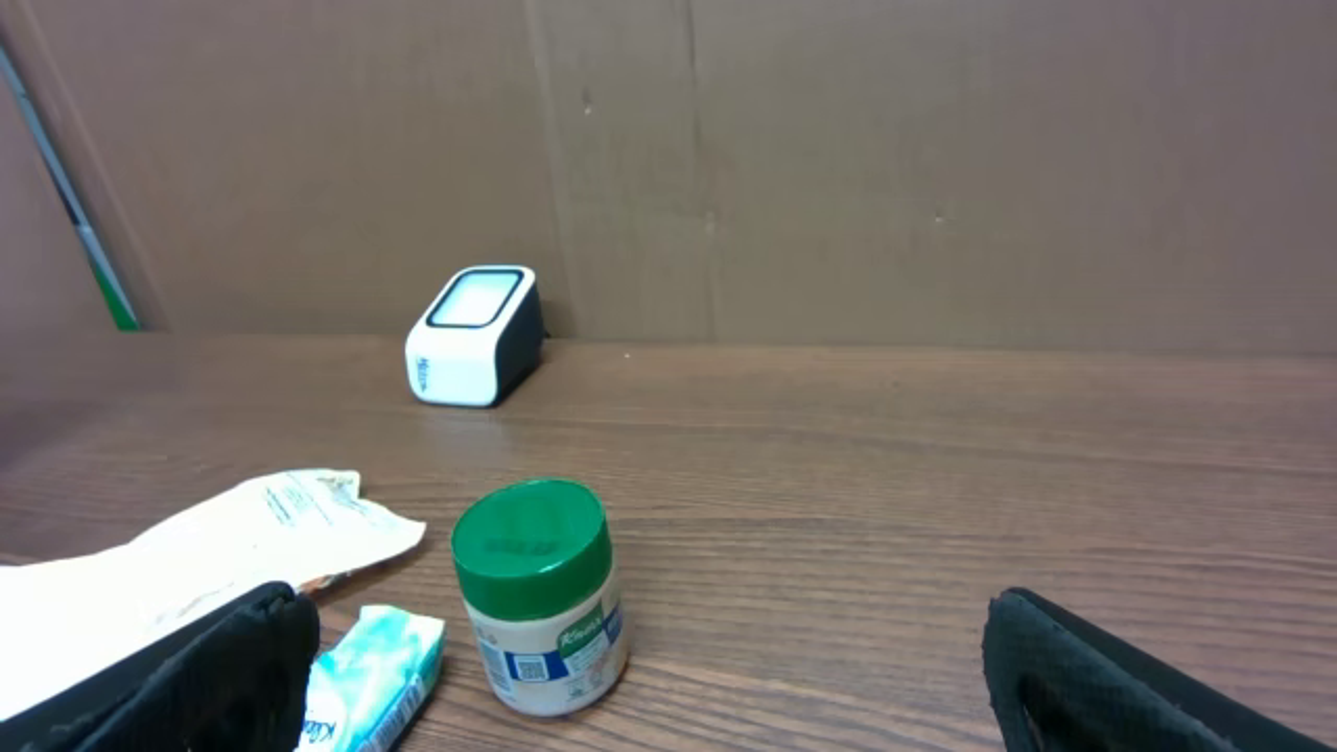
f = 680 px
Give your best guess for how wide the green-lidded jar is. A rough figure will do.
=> 6 cm
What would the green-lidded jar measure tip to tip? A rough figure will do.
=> 10 cm
